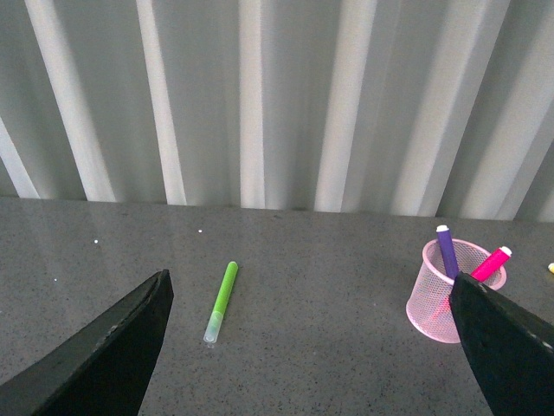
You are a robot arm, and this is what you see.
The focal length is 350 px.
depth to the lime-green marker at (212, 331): 0.41 m.
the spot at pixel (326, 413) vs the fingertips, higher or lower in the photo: Lower.
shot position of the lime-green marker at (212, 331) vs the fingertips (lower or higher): Lower.
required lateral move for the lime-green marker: Left.
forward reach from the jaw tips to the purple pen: 0.26 m.
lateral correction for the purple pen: Right.
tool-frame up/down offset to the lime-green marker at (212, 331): Down 0.26 m.
